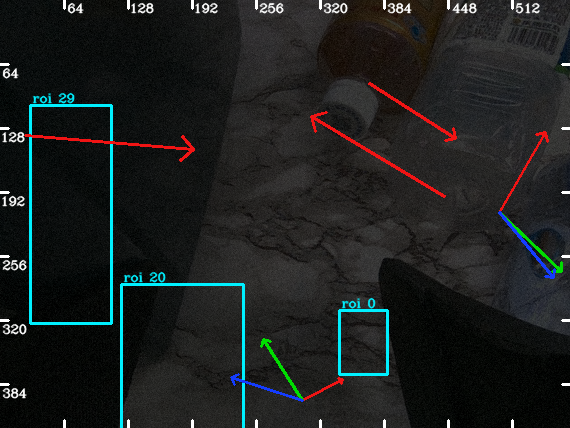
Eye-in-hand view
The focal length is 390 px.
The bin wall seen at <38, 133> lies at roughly 9.4 cm from the camera.
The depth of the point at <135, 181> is 14.0 cm.
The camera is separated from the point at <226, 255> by 21.8 cm.
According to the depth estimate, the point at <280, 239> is 21.9 cm from the camera.
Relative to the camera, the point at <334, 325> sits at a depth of 19.0 cm.
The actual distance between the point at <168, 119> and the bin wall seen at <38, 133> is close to 7.7 cm.
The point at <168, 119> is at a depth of 16.7 cm.
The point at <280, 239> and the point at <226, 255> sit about 3.1 cm from each other.
